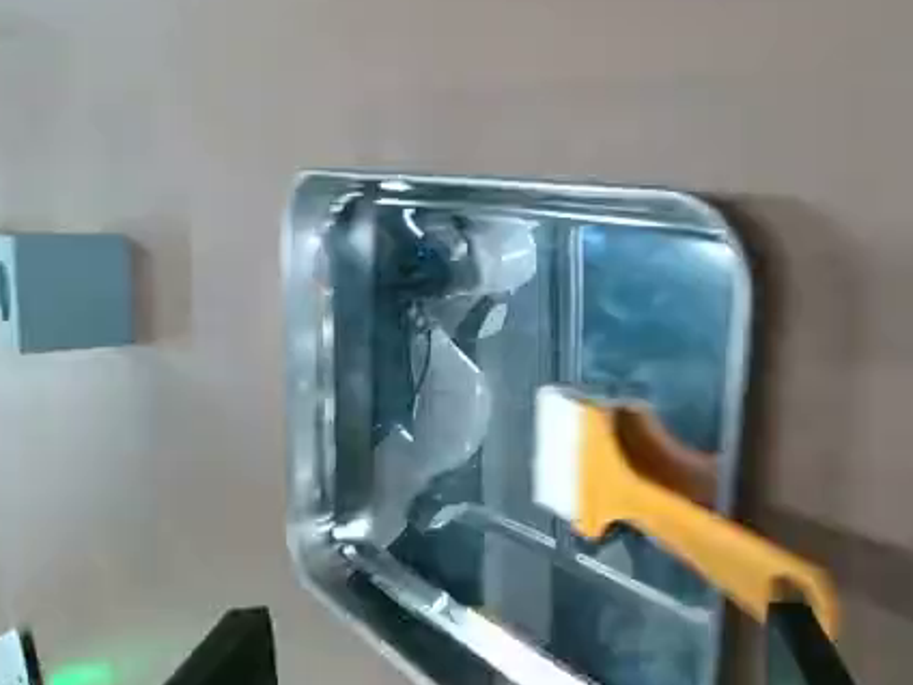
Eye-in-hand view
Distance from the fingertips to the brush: 4.5 in.
